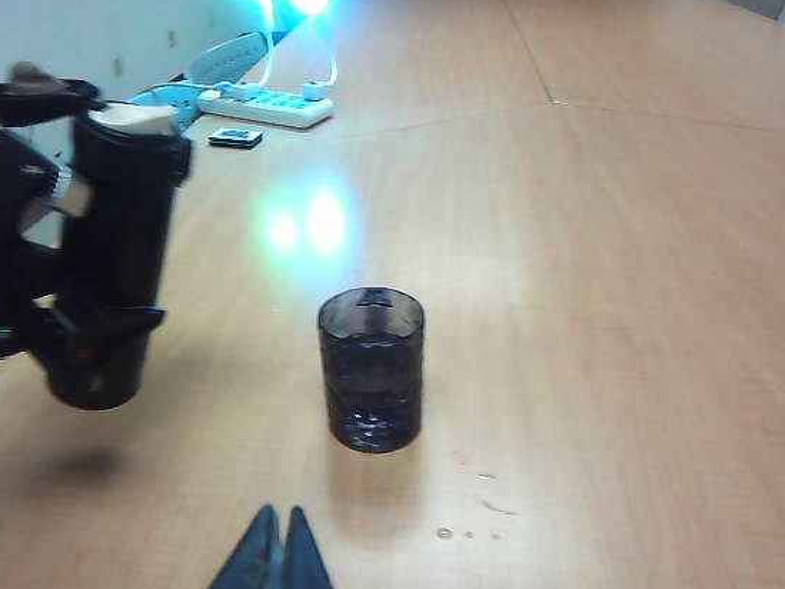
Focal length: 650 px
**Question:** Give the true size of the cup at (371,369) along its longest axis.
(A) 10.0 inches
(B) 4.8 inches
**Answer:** B

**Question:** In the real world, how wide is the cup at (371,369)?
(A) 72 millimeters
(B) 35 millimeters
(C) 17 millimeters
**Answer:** A

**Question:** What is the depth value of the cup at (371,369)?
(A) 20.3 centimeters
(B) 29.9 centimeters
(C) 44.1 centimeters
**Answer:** C

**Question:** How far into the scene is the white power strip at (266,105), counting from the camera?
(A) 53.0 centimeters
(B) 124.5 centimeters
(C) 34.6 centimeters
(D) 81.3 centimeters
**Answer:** B

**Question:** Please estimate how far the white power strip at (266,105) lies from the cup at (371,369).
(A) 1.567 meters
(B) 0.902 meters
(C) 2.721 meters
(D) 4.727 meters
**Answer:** B

